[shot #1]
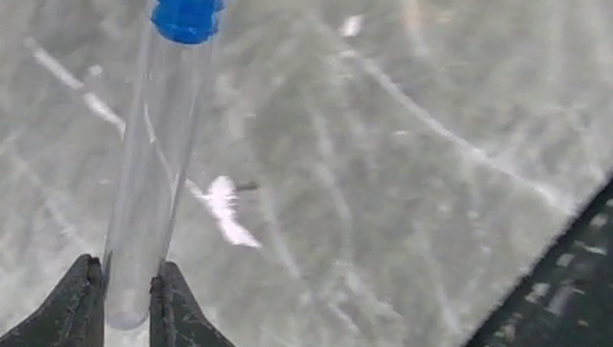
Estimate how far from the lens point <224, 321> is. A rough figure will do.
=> Roughly 27 centimetres.
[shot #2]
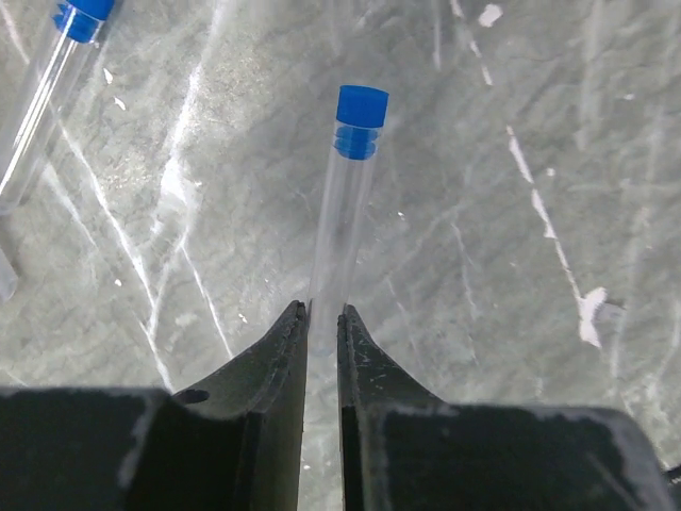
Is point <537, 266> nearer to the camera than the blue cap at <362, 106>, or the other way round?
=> The blue cap at <362, 106>.
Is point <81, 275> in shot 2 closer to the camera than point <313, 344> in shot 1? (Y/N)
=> Y.
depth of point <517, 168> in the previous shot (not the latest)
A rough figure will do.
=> Roughly 31 centimetres.
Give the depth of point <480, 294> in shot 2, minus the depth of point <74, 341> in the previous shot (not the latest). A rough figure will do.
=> 10 centimetres.
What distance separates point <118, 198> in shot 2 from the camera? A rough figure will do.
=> Roughly 16 centimetres.
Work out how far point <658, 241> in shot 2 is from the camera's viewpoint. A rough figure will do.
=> Roughly 19 centimetres.
